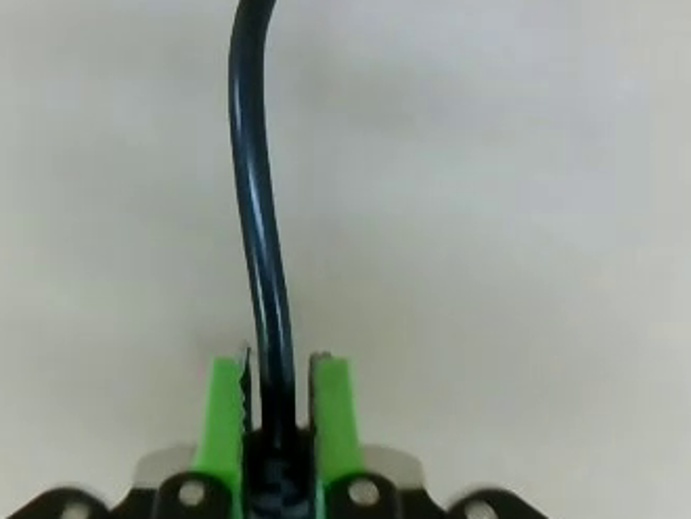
* **measured depth of the spot at <641, 172>:** 21.2 centimetres
* **the spot at <583, 107> distance from viewpoint:** 20.8 centimetres
* **distance from the spot at <363, 212> to the spot at <666, 78>:** 9.9 centimetres
* **the spot at <319, 388> range from camera:** 13.6 centimetres
